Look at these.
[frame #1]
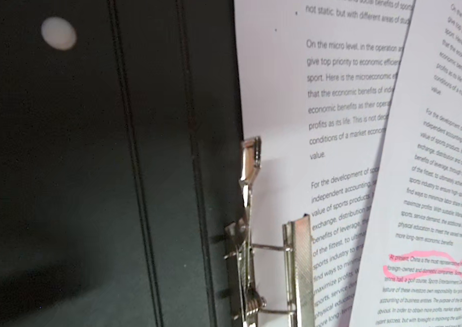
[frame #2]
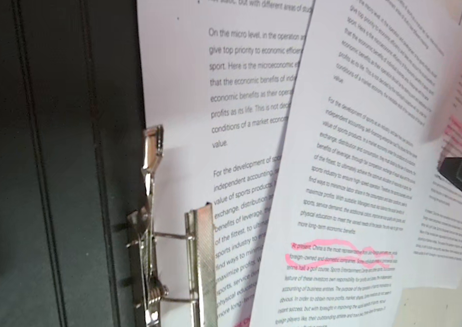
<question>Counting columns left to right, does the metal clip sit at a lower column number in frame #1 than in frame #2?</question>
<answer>No.</answer>
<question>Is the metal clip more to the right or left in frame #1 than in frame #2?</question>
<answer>Right.</answer>
